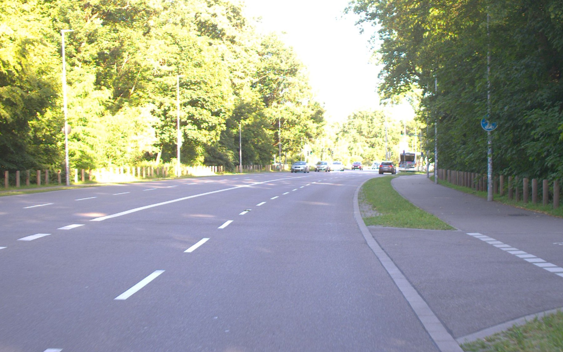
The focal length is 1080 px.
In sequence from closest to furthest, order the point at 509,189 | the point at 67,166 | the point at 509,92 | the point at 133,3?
the point at 509,92
the point at 509,189
the point at 67,166
the point at 133,3

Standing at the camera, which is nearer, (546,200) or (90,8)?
(546,200)

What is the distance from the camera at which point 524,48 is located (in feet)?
108

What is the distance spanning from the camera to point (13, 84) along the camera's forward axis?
147ft

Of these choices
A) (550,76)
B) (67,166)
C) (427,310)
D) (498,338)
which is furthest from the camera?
(67,166)

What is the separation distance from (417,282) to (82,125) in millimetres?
54685

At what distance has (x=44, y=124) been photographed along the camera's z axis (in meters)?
56.8

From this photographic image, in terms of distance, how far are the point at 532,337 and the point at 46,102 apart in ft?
129

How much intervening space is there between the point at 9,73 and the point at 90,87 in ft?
78.9

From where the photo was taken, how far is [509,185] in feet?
132

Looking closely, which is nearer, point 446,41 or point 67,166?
point 446,41

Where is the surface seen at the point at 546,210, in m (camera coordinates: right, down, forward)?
(7.26, 0.94, 29.74)

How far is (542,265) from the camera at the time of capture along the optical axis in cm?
1526

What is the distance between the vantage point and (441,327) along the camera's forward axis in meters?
9.95

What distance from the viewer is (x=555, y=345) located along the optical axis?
8.80 metres

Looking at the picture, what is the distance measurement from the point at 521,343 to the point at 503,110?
89.3 feet

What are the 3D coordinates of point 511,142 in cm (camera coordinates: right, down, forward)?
(770, -111, 3631)

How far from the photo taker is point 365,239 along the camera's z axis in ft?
67.1

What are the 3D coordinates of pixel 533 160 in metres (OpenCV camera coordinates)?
(8.39, -0.52, 36.16)

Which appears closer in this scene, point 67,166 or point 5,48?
point 5,48

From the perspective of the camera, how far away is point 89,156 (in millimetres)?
66438

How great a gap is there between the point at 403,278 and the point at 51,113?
43478mm

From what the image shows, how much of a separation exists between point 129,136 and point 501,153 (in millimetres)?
41682
